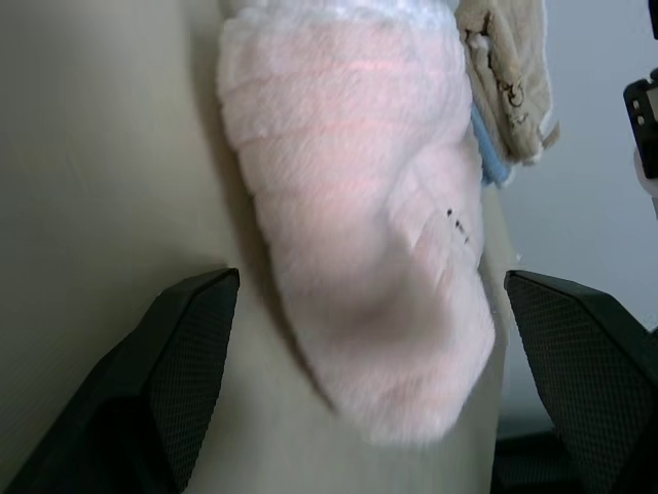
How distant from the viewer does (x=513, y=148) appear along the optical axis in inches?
14.92

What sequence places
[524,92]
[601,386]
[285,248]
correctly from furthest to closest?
1. [524,92]
2. [285,248]
3. [601,386]

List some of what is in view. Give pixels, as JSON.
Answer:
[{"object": "towel", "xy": [360, 236]}]

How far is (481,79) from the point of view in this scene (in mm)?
352

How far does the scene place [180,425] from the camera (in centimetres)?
6.7

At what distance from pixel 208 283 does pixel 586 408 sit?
74mm

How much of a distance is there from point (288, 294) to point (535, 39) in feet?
1.131

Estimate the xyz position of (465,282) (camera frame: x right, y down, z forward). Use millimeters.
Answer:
(44, 11, 133)

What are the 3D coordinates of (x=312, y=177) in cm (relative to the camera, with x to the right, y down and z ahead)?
(-0.4, -1.6, 9.0)

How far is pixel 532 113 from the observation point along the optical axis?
1.199ft

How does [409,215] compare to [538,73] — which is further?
[538,73]

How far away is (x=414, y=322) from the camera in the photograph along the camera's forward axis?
109 millimetres

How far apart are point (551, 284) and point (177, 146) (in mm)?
93

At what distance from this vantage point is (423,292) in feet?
0.368

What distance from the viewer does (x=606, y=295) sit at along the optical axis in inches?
2.99

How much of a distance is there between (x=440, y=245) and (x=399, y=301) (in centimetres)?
3.1

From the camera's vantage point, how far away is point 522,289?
9.6 centimetres
